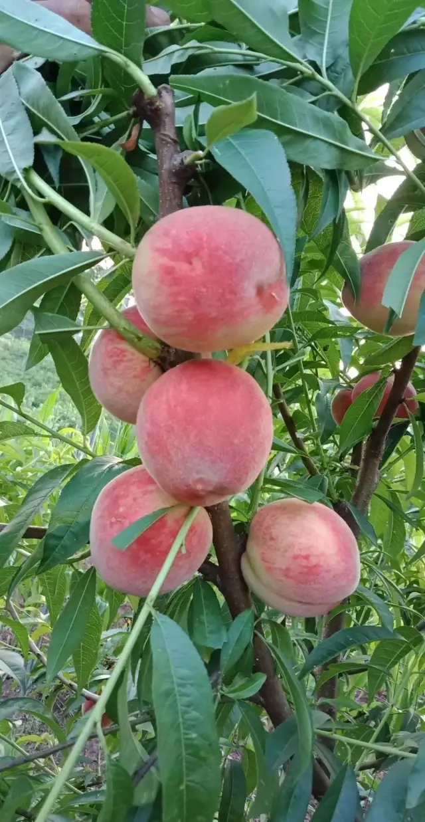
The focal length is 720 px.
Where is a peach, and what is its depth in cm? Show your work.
Location: (210, 278)
Endpoints: (132, 271), (287, 286)
Size in the image = √((287 - 132)² + (286 - 271)²) = 156 px
Real size ≈ 6.9 cm
Distance = focal length · real size / size in the image = 720 · 6.9 / 156 = 31.8 cm
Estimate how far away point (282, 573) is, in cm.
43.4
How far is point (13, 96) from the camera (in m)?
0.38
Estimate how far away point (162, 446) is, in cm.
34.0
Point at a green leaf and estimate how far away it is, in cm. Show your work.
Location: (286, 120)
Endpoints: (174, 76), (370, 161)
Size in the image = √((370 - 174)² + (161 - 76)²) = 214 px
Real size ≈ 10.3 cm
Distance = focal length · real size / size in the image = 720 · 10.3 / 214 = 34.7 cm
